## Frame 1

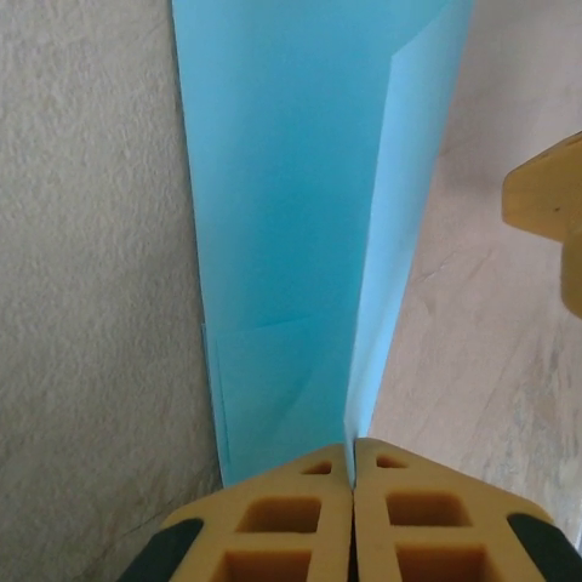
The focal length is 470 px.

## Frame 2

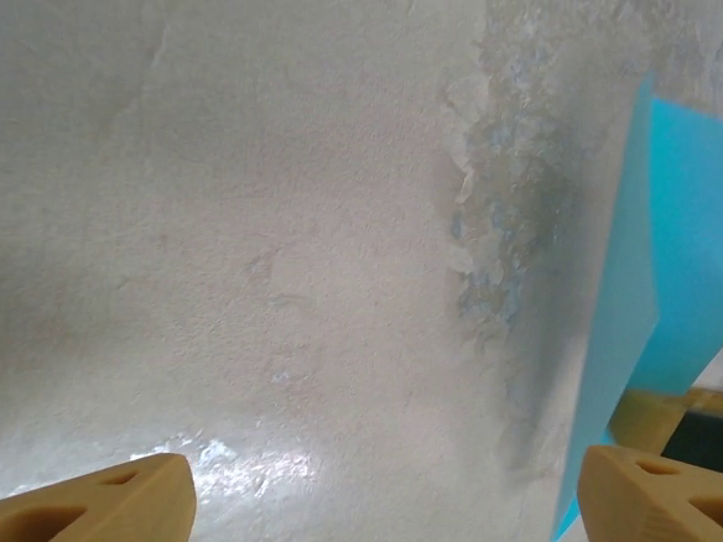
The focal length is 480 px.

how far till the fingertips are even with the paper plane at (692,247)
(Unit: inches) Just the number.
4.8
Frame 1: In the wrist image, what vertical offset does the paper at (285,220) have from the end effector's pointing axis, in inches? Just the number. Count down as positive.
-1.6
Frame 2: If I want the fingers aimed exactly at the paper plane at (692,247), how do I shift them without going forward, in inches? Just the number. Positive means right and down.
[5.2, 0.0]
